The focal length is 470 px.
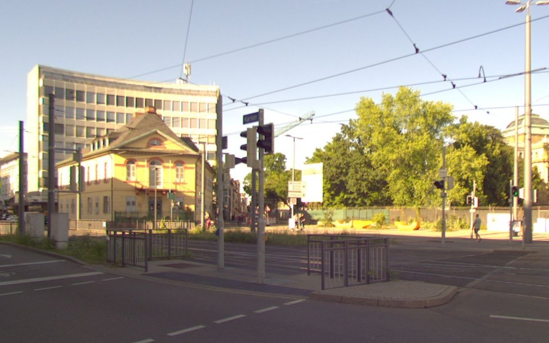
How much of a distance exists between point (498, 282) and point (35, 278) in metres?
9.82

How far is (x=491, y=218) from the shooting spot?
4835 cm

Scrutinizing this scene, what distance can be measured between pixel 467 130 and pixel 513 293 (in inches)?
2970

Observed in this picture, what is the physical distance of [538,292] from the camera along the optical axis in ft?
26.9

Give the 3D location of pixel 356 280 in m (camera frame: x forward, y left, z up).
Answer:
(8.78, -1.57, -2.03)

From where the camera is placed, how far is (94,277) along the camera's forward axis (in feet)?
33.6

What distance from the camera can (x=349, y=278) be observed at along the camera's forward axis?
31.9 feet

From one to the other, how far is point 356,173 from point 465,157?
58.6 feet

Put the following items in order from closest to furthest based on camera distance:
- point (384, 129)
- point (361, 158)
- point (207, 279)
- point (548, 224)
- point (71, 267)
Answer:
point (207, 279) → point (71, 267) → point (548, 224) → point (384, 129) → point (361, 158)

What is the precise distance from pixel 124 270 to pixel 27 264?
3.78 m

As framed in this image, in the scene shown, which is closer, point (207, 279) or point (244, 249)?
point (207, 279)

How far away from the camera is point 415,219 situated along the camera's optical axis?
57.5m

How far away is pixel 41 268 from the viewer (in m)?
12.0

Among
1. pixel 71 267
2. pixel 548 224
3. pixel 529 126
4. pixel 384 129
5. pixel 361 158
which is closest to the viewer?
pixel 71 267

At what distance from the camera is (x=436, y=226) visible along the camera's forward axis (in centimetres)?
4817

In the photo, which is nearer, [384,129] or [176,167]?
[176,167]

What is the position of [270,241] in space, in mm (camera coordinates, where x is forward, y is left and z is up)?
(23065, 141, -3387)

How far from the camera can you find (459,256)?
1529 centimetres

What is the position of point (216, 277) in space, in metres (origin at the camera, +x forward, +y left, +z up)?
(9.80, 1.19, -2.17)

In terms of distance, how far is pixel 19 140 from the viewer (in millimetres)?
27209

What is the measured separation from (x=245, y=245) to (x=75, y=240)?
6793 mm

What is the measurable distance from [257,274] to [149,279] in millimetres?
2261

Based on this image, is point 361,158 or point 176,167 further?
point 361,158
